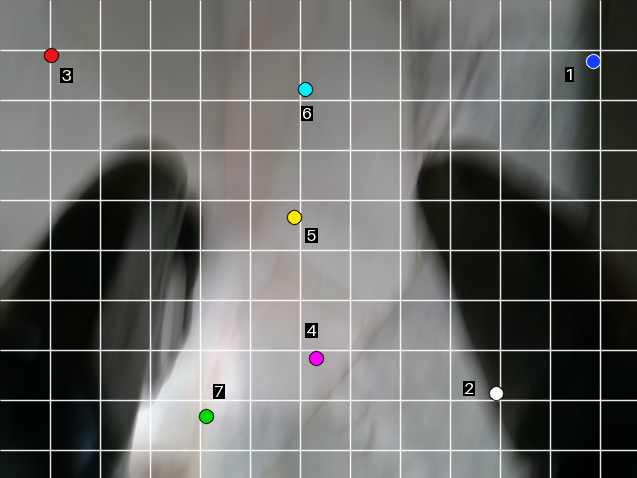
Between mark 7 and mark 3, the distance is 500mm.
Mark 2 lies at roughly 78mm from the camera.
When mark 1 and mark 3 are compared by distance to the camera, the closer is mark 3.
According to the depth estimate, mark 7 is 657mm from the camera.
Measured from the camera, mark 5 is 631mm away.
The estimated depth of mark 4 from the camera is 662mm.
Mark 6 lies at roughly 616mm from the camera.
